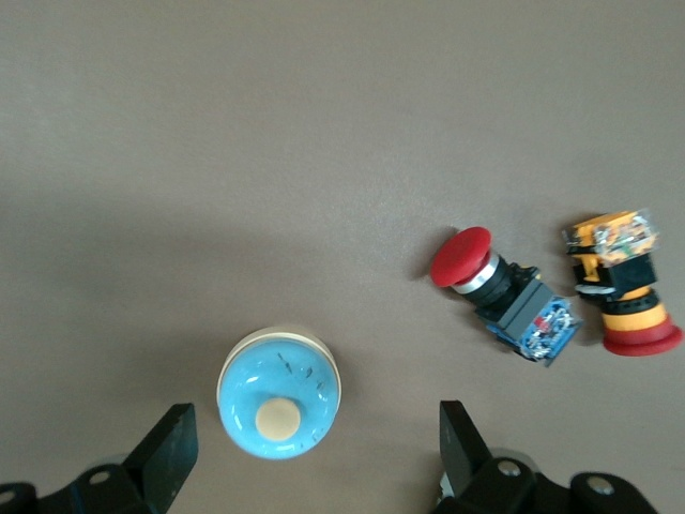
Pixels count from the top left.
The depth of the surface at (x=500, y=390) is 24.4 cm.
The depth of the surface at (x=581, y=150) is 24.2 cm.
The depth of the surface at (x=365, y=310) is 22.9 cm.
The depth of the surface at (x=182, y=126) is 20.9 cm.
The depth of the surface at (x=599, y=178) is 24.5 cm.
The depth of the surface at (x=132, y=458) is 11.4 cm.
